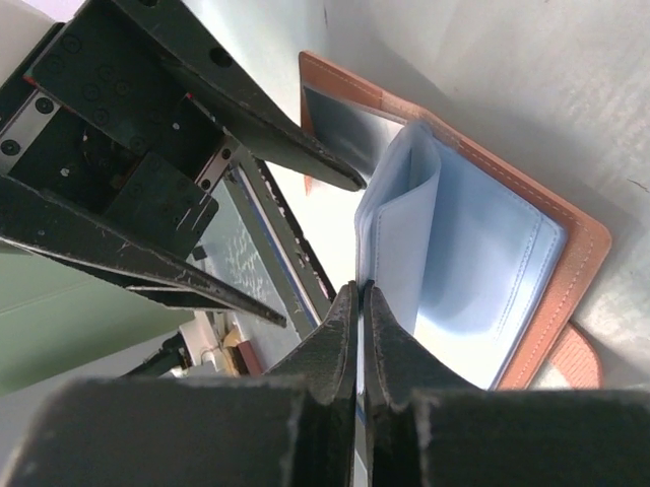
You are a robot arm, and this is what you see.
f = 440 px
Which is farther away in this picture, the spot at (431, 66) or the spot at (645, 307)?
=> the spot at (431, 66)
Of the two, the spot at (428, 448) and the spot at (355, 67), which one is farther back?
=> the spot at (355, 67)
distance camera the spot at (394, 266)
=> roughly 14.8 centimetres
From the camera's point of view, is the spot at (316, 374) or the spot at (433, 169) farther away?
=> the spot at (433, 169)
